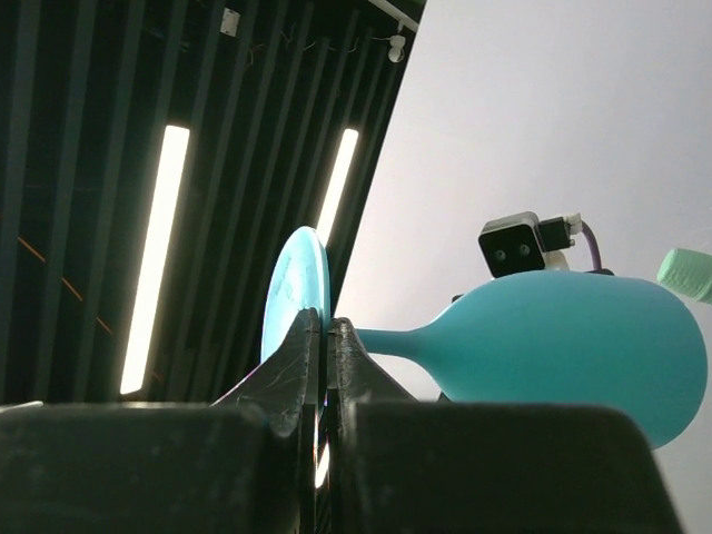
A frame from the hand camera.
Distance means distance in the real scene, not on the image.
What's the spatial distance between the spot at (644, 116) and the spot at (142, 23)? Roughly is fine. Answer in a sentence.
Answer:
The distance is about 1.5 meters.
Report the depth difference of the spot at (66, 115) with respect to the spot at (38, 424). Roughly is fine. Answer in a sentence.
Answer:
The spot at (66, 115) is 1.4 meters farther back.
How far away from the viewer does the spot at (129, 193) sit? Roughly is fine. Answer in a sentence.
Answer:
Its depth is about 1.8 meters.
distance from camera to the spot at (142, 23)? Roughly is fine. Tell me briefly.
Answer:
Roughly 1.6 meters from the viewpoint.
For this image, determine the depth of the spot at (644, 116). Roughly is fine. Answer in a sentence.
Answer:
The camera is 0.7 meters from the spot at (644, 116).
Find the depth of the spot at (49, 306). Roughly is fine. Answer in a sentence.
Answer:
It's 1.7 meters away.
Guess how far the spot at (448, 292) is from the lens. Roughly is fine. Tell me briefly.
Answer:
About 0.9 meters.
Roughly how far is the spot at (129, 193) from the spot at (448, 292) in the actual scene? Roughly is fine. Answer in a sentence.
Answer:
It comes to 1.4 meters.
